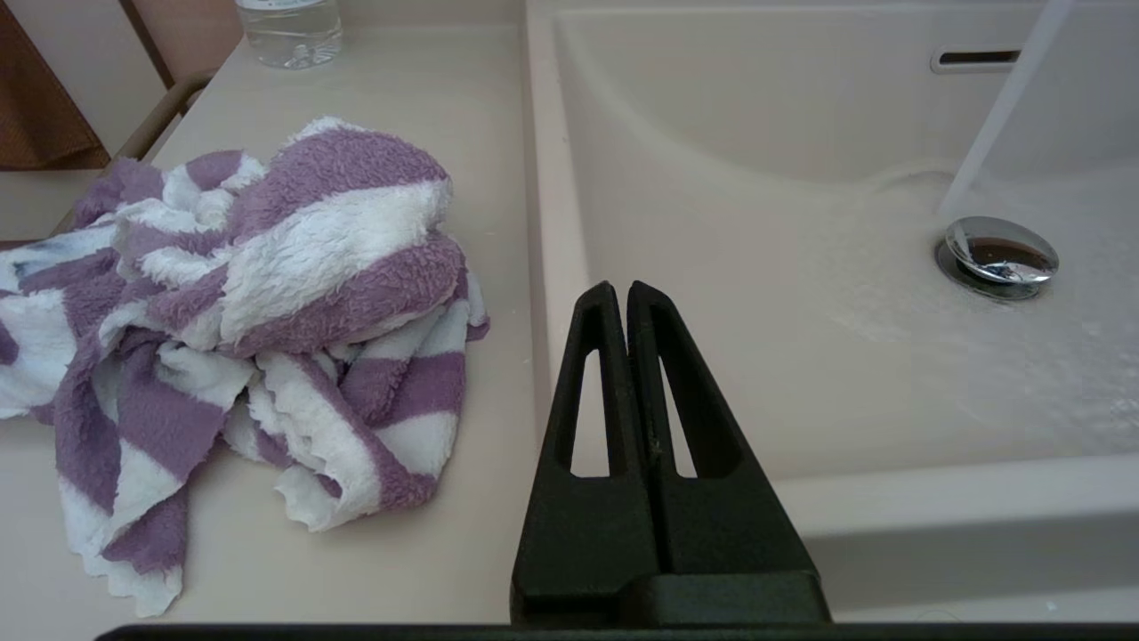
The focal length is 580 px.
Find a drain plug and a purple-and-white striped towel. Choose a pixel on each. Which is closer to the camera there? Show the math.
Drain plug: pixel (994, 256), depth ≈ 38.4 cm
Purple-and-white striped towel: pixel (246, 310), depth ≈ 17.6 cm
Compare the depths: 17.6 < 38.4
Answer: purple-and-white striped towel
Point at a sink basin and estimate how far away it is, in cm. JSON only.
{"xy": [749, 127], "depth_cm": 41.9}
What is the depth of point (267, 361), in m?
0.199
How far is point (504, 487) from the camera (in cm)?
20.3
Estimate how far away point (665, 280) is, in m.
0.351
